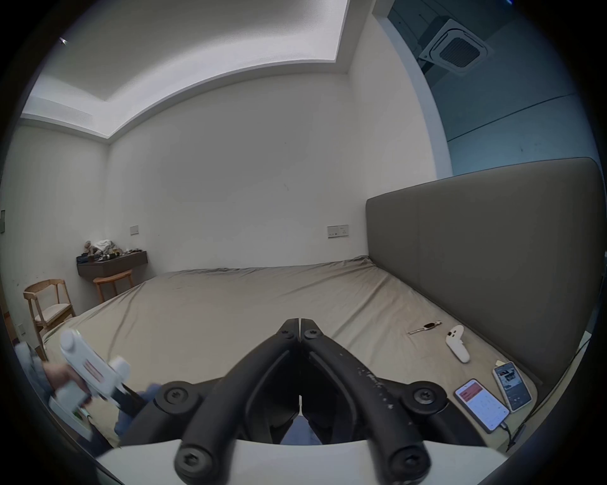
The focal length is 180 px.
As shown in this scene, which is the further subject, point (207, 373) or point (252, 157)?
point (252, 157)

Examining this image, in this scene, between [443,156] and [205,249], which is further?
[205,249]

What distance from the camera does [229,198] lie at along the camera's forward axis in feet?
4.643

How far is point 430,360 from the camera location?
337 mm

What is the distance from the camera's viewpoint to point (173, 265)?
1.489 metres

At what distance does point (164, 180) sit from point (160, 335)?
1.552 m

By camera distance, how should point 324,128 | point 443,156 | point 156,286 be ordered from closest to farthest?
point 443,156 < point 156,286 < point 324,128

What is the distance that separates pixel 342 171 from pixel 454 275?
1.179 meters

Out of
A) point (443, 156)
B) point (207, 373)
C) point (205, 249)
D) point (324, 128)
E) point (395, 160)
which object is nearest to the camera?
point (207, 373)

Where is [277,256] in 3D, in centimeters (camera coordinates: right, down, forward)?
(-22.4, 11.6, 148.8)

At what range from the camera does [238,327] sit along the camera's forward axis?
62.1 cm

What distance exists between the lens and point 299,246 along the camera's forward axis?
1.478 metres

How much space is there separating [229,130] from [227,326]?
1.565 meters

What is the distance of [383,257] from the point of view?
1.132 m

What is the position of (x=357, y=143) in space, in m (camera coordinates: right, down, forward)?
(0.463, -0.864, 1.356)

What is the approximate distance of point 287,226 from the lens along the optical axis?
1.454m

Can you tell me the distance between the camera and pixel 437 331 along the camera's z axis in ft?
1.441

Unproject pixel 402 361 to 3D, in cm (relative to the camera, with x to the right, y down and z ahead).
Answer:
(26.8, 32.0, 36.9)

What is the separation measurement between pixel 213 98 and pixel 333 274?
1.996 metres

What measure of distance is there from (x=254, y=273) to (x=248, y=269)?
158 millimetres

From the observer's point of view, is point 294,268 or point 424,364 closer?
point 424,364

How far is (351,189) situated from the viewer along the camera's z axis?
1414 mm

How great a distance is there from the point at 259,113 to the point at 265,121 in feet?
0.392
